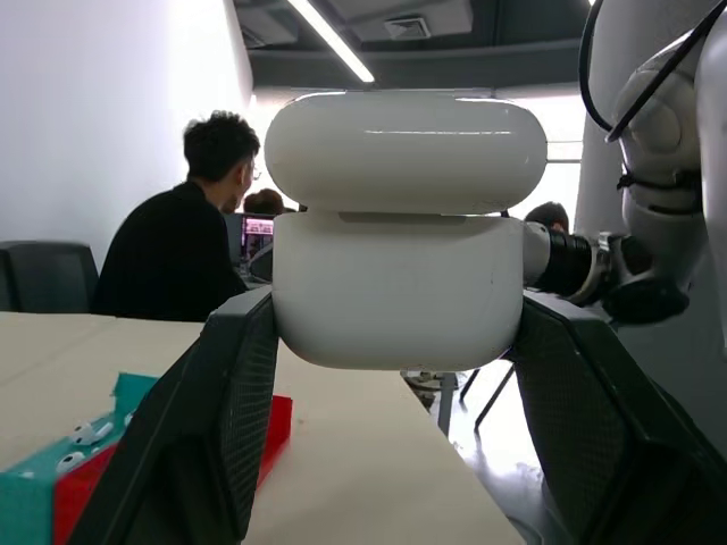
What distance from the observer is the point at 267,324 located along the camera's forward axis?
8.8 centimetres

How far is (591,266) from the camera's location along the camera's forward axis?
0.349 m

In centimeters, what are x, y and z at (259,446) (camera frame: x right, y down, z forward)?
(-1.8, 3.0, 7.8)

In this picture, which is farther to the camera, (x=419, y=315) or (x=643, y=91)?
(x=643, y=91)

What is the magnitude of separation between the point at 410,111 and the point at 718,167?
0.223 meters

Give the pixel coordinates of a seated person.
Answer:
(170,250)

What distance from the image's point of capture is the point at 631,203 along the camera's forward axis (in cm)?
34.2

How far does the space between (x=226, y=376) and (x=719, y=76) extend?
0.880 ft

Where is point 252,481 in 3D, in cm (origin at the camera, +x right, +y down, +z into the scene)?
(-1.8, 3.5, 7.5)

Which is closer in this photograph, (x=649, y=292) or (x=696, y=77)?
(x=696, y=77)

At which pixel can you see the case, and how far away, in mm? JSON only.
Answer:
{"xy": [398, 227], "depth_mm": 87}

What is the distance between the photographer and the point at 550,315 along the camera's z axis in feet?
0.267

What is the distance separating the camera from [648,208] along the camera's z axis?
32.6 cm

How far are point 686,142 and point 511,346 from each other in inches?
10.49

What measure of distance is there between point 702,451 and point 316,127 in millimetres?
73

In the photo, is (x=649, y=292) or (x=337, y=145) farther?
(x=649, y=292)

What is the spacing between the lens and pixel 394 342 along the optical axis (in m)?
0.087

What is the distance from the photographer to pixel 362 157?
0.075m

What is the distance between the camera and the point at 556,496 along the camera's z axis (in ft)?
0.247
